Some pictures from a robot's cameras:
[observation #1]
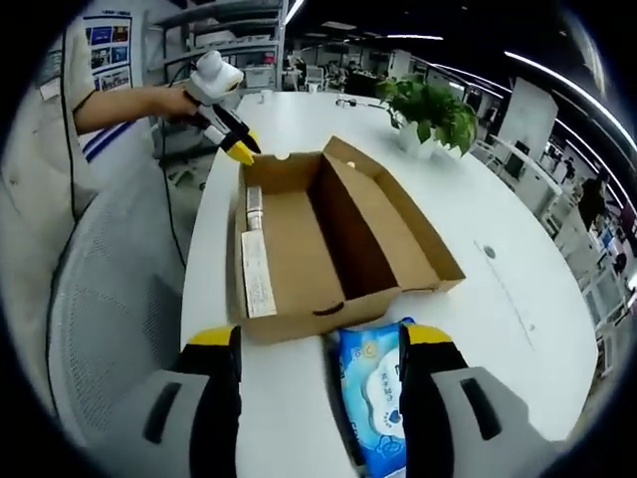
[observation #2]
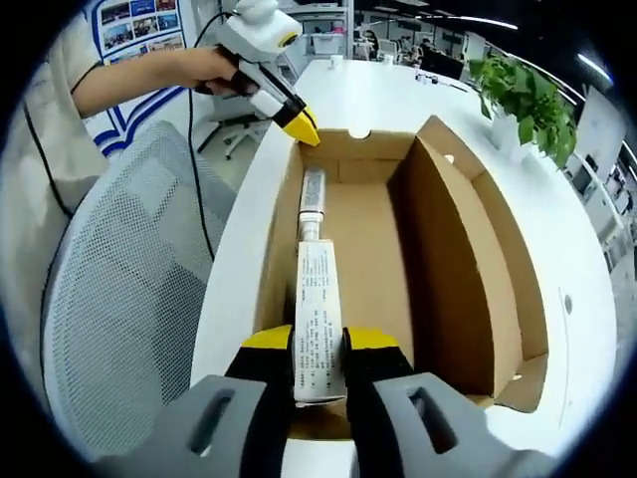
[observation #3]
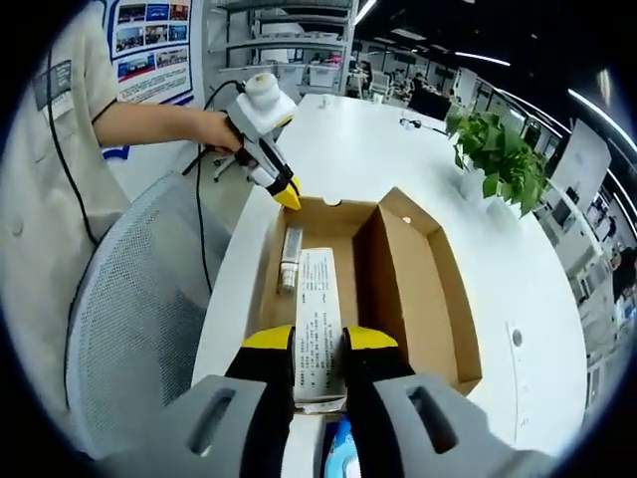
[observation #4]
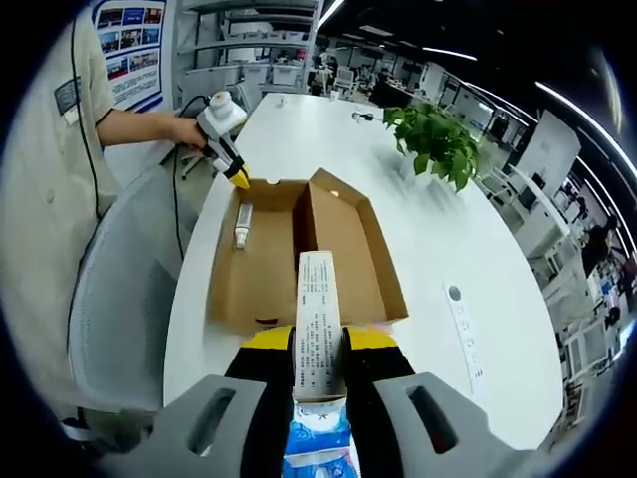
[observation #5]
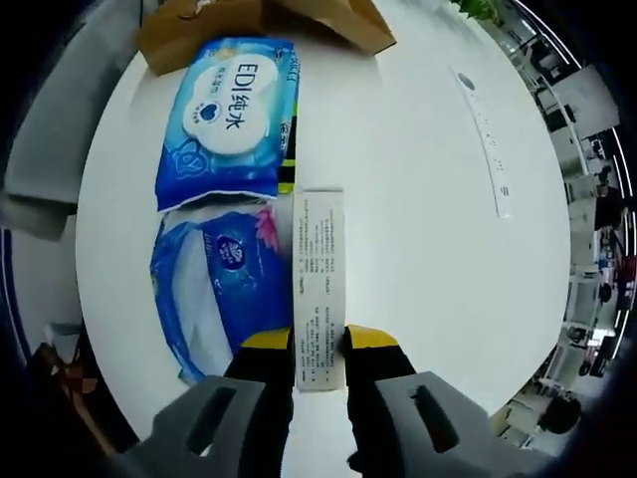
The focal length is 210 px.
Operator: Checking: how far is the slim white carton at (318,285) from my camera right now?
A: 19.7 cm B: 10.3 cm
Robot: B
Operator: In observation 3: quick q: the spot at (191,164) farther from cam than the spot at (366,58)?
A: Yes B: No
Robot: B
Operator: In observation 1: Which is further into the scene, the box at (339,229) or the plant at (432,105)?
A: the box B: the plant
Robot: B
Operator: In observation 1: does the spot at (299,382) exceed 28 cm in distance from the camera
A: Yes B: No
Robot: B
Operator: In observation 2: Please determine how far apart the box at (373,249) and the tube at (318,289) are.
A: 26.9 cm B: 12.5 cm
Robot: B
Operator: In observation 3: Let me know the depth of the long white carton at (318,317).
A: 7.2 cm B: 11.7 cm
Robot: B
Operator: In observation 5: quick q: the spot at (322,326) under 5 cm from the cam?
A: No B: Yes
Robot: A
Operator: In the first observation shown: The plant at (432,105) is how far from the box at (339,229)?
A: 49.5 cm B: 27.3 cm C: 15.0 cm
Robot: A
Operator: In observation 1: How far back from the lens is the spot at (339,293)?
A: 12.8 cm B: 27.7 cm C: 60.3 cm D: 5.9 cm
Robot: B
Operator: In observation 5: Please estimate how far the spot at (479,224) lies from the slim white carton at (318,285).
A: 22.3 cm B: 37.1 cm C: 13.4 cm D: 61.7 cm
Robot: A
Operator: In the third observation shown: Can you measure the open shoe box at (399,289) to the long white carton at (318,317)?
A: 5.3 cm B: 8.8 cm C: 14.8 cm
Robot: C
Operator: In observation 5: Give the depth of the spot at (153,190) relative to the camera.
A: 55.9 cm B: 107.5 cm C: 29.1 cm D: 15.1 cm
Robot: D
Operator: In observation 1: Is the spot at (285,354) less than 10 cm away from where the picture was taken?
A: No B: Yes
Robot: A
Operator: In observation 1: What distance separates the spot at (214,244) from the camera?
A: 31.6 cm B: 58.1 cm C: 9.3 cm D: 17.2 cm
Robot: A
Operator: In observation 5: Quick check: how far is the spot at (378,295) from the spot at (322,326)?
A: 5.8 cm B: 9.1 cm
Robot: B
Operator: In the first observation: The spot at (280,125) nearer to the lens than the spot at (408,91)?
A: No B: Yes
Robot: A
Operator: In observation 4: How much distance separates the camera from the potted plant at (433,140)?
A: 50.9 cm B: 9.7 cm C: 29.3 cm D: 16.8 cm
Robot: A
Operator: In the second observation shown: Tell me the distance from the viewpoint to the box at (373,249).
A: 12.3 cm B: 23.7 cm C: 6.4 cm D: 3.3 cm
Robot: B
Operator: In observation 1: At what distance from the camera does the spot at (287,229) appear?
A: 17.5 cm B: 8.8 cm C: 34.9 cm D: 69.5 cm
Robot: C
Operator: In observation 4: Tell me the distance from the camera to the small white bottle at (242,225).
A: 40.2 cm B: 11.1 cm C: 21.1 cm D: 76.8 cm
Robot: A
